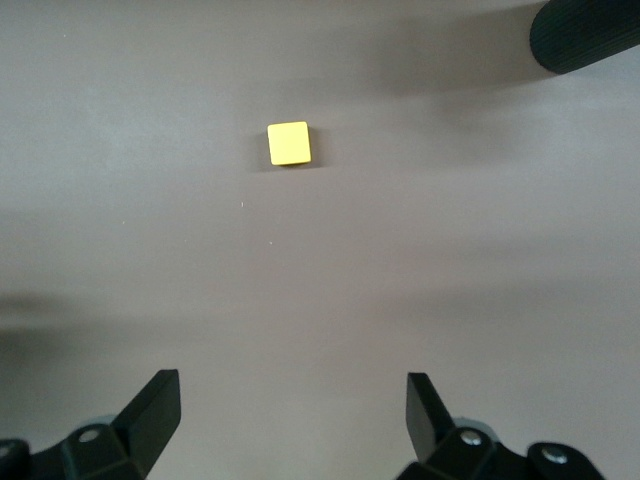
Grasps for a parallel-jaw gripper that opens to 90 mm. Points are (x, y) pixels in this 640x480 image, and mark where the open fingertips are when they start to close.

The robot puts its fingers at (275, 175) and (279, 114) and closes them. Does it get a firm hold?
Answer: Yes

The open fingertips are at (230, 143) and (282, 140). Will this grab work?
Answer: No

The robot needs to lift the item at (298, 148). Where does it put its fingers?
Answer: [[265, 148], [317, 142]]

